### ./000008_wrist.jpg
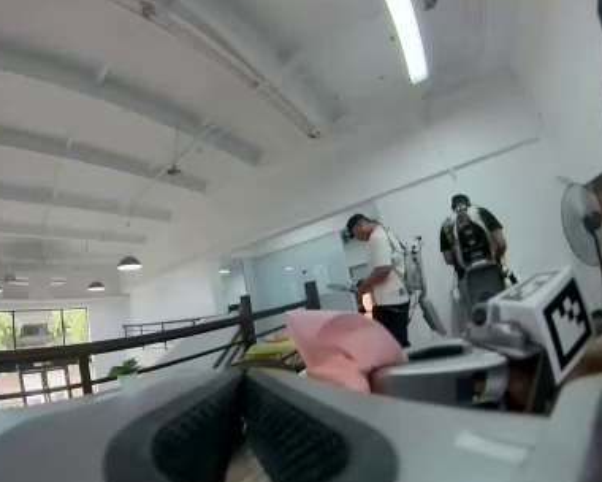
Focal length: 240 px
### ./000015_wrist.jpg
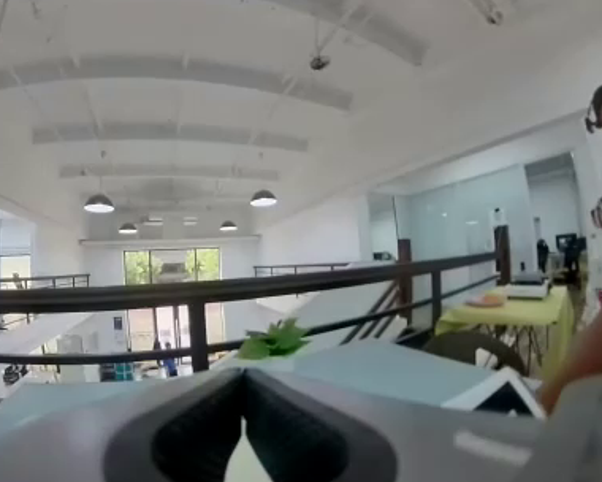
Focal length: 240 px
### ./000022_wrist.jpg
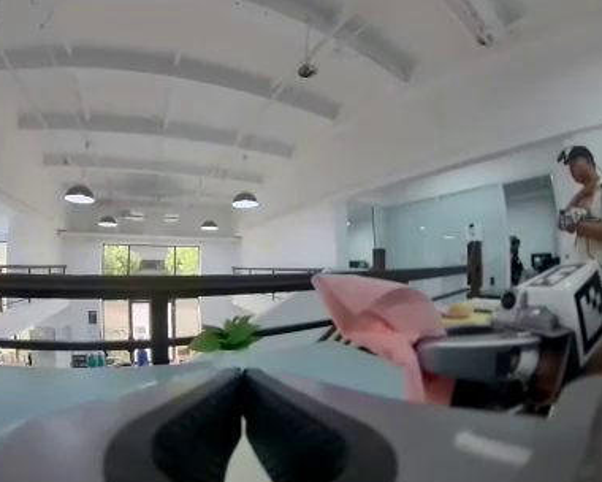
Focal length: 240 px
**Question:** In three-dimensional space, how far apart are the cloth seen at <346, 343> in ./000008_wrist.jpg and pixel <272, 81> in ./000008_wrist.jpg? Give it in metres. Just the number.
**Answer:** 2.87

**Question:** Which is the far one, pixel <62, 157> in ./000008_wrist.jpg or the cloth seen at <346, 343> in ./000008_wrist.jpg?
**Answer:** pixel <62, 157> in ./000008_wrist.jpg

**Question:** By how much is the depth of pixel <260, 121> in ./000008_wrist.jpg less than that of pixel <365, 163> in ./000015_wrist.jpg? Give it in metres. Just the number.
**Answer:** 0.88

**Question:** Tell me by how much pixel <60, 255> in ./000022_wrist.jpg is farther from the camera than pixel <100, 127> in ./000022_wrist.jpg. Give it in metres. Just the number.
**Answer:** 1.23

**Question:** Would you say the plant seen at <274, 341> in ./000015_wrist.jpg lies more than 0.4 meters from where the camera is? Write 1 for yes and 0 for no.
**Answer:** 1

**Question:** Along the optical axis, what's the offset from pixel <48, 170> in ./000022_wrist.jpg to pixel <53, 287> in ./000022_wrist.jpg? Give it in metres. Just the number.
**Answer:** -3.33

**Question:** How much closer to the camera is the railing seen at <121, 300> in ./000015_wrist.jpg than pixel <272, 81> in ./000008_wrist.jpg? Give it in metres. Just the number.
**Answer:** 1.80

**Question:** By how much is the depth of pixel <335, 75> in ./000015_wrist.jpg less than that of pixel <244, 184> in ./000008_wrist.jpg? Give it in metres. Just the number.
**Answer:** 1.24

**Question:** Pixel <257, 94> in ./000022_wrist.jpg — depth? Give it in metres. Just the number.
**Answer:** 3.54

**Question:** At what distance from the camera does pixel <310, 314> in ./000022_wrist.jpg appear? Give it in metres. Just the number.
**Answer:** 3.03

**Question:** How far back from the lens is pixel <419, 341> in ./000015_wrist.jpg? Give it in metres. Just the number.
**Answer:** 1.42

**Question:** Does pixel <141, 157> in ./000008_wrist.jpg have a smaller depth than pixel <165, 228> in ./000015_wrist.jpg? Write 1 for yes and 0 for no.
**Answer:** 1

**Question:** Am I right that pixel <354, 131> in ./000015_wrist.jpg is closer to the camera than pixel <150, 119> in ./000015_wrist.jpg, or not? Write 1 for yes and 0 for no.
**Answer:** 0

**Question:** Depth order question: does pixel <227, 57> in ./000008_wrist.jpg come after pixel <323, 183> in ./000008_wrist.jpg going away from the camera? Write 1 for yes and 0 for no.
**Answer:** 0

